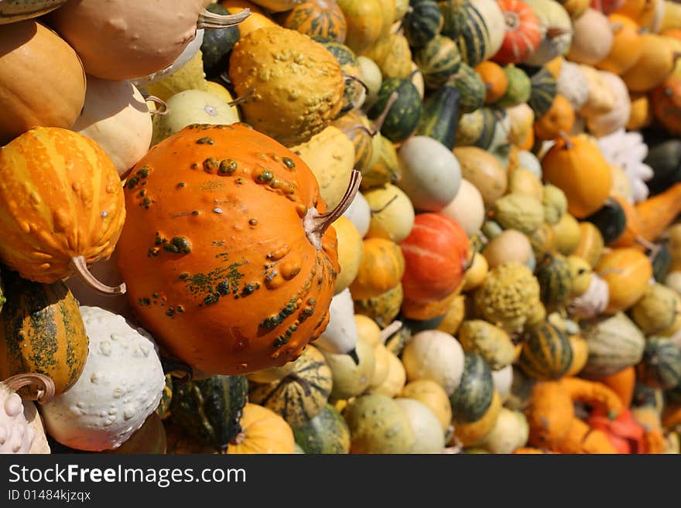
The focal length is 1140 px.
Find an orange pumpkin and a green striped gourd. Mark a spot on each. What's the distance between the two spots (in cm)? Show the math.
Orange pumpkin: at (227, 249), depth ≈ 75.7 cm
Green striped gourd: at (298, 389), depth ≈ 107.0 cm
Gap across the image ≈ 13.5 cm
Depth gap = 107.0 - 75.7 = 31.3 cm
Distance = √(gap across the image² + depth gap²) = √(13.5² + 31.3²) = 34.1 cm
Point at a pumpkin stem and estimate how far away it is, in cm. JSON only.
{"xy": [330, 216], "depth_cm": 80.5}
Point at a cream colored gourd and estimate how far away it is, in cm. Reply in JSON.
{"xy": [107, 386], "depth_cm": 72.9}
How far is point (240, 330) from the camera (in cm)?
77.2
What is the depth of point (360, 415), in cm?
119.1
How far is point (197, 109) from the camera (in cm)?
89.1
